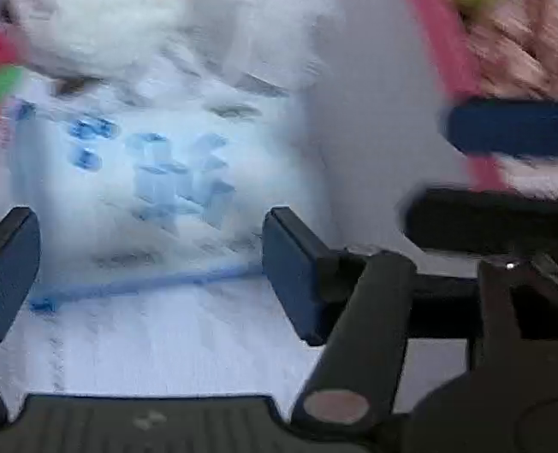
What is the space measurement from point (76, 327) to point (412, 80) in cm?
15.5

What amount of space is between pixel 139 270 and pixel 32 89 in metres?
0.094

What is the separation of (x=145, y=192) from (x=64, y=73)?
6.1cm

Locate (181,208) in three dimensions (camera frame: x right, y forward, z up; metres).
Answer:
(-0.038, 0.249, 0.007)

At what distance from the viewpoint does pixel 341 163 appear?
28.1 centimetres

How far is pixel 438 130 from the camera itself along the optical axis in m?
0.221

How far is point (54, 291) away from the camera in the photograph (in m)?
0.223

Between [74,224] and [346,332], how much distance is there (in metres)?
0.164

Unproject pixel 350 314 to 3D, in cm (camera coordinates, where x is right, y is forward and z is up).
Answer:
(1.1, 9.4, -1.3)

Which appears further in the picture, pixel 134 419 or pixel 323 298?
pixel 323 298

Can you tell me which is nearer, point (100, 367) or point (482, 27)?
point (100, 367)

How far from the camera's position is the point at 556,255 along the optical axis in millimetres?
128

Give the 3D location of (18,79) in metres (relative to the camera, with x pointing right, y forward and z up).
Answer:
(-0.103, 0.233, 0.056)

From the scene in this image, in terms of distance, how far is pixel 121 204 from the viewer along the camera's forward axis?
23.7cm

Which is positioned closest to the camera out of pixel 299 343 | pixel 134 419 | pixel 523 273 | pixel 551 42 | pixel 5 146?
pixel 134 419

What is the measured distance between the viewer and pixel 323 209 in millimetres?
285

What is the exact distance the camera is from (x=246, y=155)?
0.269 meters

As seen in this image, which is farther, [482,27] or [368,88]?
[482,27]

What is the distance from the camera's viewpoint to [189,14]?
262mm

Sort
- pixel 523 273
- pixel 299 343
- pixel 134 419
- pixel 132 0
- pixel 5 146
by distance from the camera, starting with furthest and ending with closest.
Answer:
pixel 299 343, pixel 5 146, pixel 132 0, pixel 523 273, pixel 134 419

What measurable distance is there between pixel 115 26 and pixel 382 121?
11.0 centimetres

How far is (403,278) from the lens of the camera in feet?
0.355

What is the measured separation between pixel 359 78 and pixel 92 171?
0.116 m
